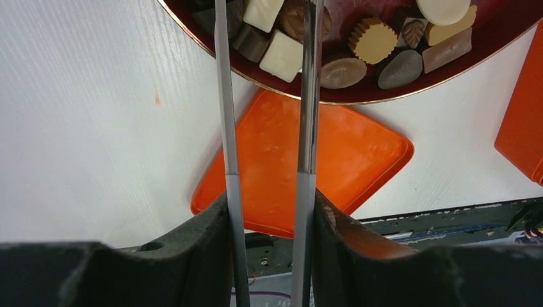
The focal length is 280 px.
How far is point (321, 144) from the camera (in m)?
0.268
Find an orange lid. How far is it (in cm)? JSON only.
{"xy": [364, 151], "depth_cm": 28.6}
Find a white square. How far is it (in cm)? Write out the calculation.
Location: (282, 61)
Opposite edges: (274, 75), (292, 39)
Size in the image = sqrt((292 - 274)^2 + (75 - 39)^2) = 40 px
Physical size: about 2.6 cm
Depth = focal length * physical size / size in the image = 280 * 2.6 / 40 = 18.2 cm
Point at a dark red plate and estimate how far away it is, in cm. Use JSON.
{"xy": [508, 17], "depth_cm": 19.9}
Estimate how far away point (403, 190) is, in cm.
35.3
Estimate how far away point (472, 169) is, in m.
0.347
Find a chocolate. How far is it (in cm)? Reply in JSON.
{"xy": [440, 54], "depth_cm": 20.4}
